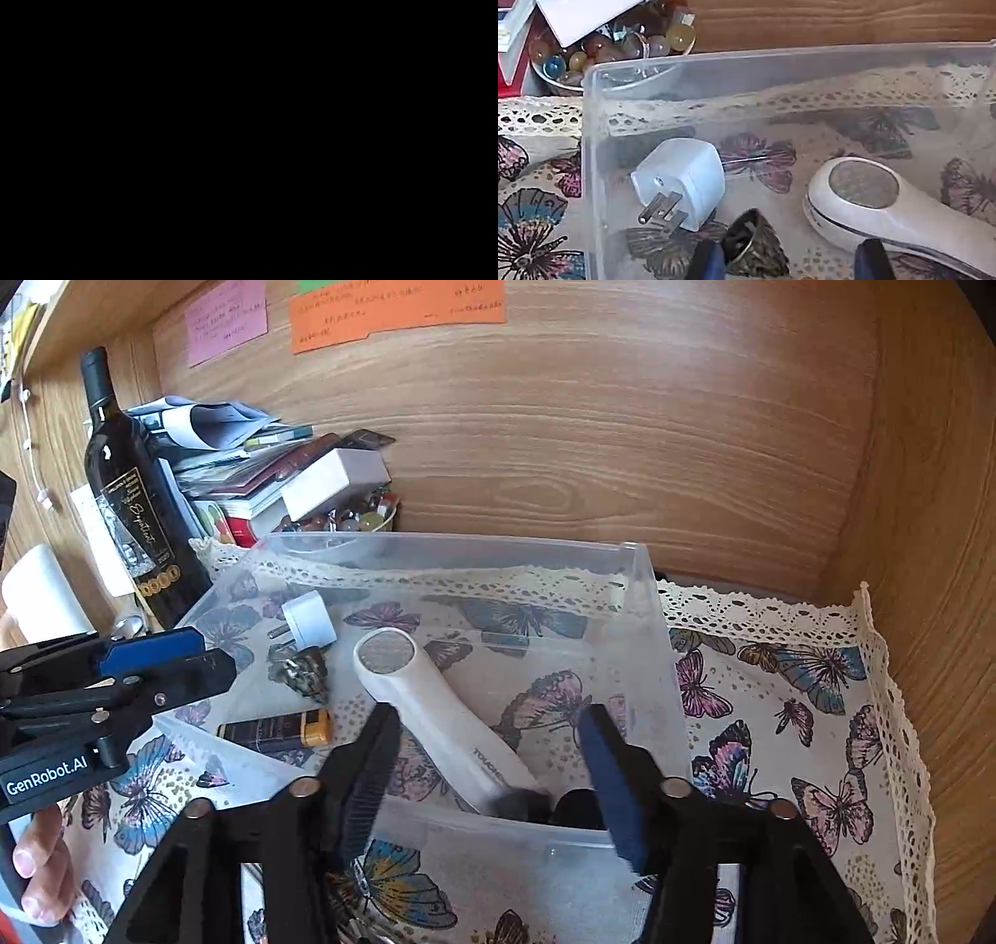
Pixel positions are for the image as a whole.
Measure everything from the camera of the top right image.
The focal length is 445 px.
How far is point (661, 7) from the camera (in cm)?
27.5
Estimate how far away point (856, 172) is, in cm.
21.4
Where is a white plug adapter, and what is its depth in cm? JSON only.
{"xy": [679, 181], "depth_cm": 19.5}
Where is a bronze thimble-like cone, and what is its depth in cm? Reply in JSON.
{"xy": [755, 245], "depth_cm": 18.9}
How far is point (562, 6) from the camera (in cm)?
21.8
